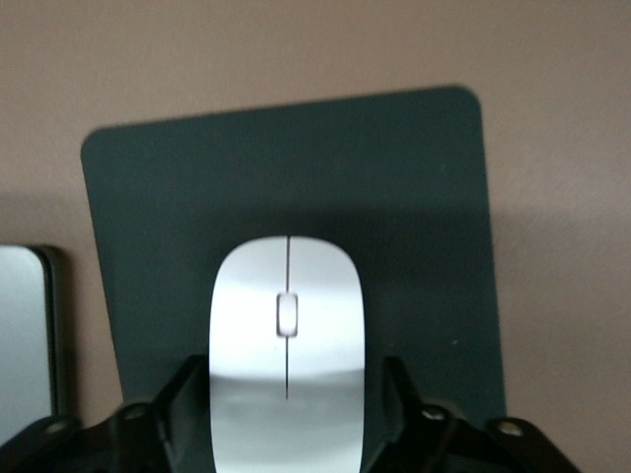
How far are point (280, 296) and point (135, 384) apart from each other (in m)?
0.077

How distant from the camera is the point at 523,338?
0.548ft

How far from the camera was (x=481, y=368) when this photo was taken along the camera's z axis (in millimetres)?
167

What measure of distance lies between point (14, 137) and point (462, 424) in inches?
7.73

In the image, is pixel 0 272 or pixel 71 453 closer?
pixel 71 453

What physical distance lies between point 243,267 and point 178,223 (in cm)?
3.5

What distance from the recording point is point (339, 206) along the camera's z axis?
15.9 centimetres

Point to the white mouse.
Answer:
(287, 297)

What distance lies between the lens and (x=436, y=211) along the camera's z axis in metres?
0.161

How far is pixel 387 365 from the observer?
0.149 meters

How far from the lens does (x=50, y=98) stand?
0.500 ft

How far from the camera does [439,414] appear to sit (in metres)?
0.111

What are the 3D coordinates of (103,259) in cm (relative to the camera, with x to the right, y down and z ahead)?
(-9.0, 0.8, 15.8)

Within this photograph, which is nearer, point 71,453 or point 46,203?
point 71,453

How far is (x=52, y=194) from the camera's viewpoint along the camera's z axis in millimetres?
155

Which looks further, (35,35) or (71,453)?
(35,35)

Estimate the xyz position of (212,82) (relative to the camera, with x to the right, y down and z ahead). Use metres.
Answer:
(-0.043, -0.064, 0.154)

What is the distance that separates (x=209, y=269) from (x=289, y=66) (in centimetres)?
9.0
